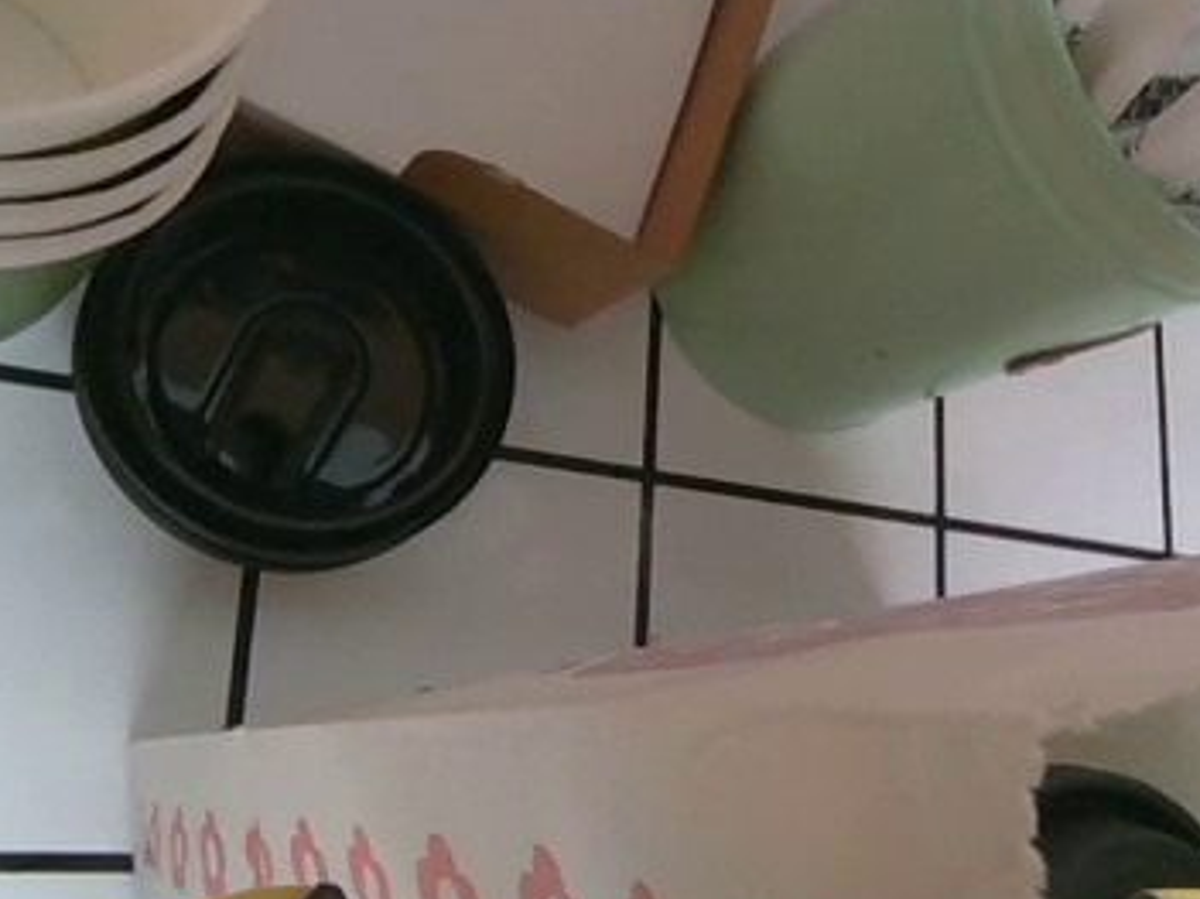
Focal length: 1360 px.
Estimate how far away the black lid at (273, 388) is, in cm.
29.5
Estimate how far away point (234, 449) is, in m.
0.288
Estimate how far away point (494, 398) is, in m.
0.302
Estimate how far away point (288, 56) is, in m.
0.302
